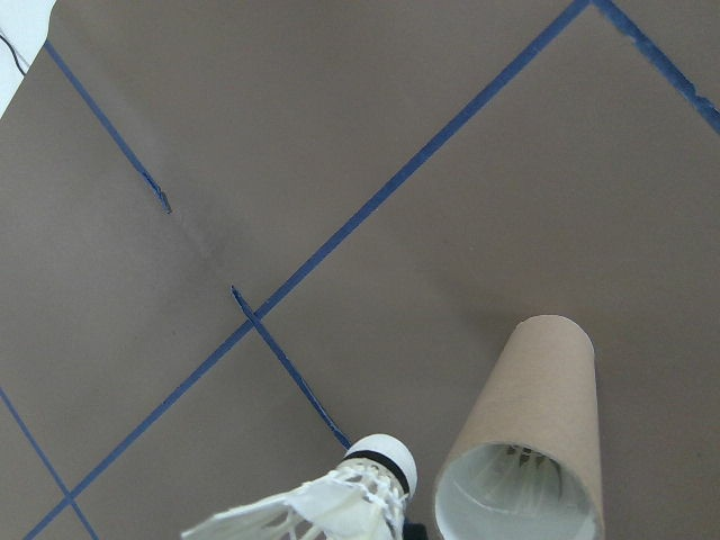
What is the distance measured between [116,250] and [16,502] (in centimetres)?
42.3

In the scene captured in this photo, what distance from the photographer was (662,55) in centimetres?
35.3

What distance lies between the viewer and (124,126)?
1.772 feet

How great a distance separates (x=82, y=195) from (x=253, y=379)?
11.02 inches

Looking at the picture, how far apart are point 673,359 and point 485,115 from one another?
225 mm

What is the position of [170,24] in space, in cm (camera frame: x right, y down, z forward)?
(-17.9, -24.1, 49.9)

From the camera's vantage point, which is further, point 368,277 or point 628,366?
point 368,277

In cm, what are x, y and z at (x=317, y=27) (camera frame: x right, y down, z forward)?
(-3.5, -21.1, 44.3)

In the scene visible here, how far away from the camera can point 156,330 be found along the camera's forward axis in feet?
1.870

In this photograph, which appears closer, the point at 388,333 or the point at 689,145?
the point at 689,145

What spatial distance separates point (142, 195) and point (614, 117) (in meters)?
0.440

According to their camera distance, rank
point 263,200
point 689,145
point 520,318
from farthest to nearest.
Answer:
point 263,200, point 520,318, point 689,145

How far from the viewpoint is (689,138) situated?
1.165ft

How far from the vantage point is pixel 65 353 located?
24.92 inches

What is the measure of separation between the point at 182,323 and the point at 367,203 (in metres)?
0.244

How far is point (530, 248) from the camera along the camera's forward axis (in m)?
0.406

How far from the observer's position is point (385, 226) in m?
0.450

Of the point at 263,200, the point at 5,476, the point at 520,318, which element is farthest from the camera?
the point at 5,476

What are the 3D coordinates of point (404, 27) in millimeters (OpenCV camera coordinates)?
(35, -198, 416)

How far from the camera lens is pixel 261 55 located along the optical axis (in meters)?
0.468

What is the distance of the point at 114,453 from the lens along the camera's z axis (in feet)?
2.062

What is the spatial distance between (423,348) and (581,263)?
14.4cm

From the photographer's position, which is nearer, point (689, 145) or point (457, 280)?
point (689, 145)
